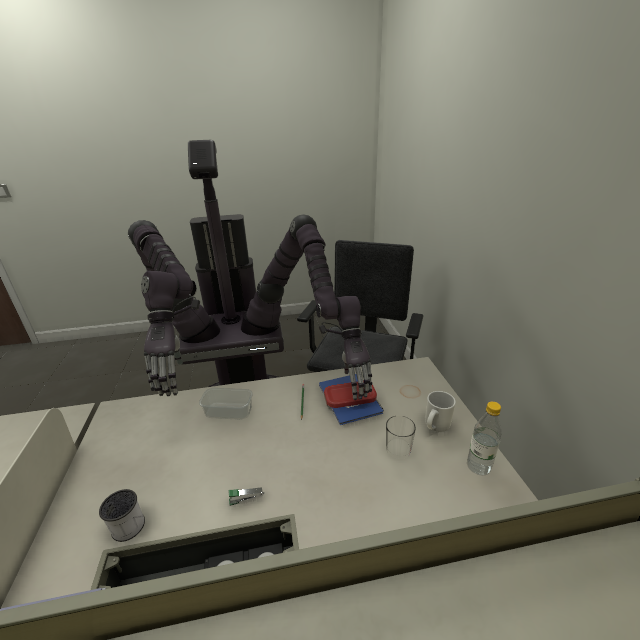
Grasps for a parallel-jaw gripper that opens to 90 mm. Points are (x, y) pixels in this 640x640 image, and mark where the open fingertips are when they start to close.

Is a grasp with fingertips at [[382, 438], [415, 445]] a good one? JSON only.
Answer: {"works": true}

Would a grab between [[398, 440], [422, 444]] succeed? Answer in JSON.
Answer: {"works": false, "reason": "slips"}

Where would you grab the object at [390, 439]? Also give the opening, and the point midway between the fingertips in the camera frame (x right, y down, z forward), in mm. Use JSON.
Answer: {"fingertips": [[383, 440], [415, 445]], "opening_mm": 86, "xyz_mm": [215, 333, 1017]}

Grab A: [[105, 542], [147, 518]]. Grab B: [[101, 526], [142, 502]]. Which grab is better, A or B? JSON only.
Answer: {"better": "B", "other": "slips"}

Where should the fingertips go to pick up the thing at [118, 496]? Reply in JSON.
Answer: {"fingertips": [[100, 525], [141, 500]]}

